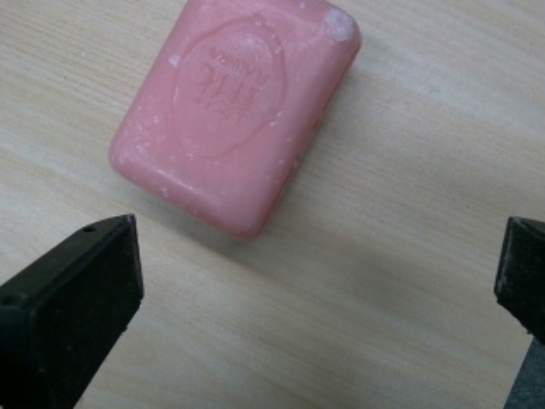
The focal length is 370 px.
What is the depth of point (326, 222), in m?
0.135
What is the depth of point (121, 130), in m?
0.110
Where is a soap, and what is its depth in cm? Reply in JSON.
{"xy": [235, 106], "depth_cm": 10.7}
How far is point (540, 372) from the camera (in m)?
0.685
